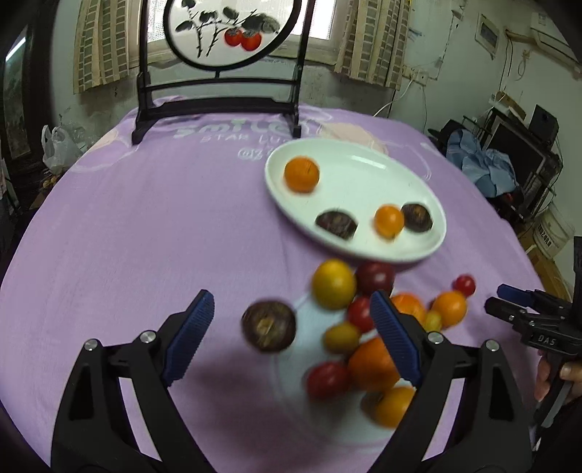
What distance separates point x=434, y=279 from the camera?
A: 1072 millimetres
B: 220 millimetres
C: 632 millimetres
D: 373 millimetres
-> B
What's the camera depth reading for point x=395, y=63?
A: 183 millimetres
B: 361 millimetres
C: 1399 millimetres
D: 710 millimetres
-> D
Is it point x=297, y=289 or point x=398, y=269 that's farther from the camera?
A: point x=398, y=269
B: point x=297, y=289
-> A
